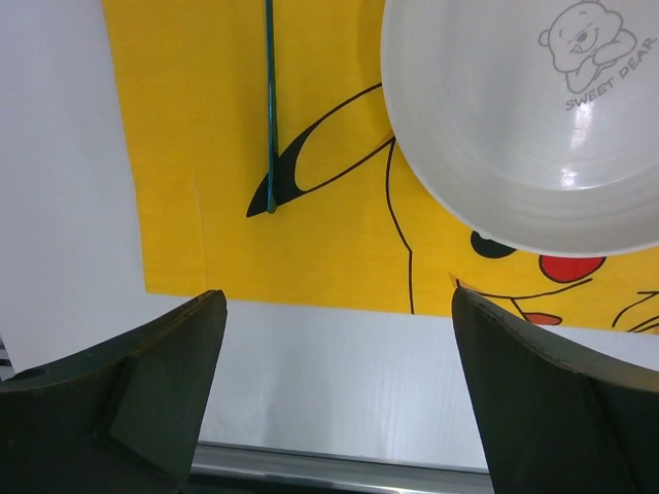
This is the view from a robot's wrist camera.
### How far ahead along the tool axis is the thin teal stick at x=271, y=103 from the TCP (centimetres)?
about 12.3cm

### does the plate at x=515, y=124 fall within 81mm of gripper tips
nope

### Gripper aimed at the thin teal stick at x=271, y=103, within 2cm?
nope

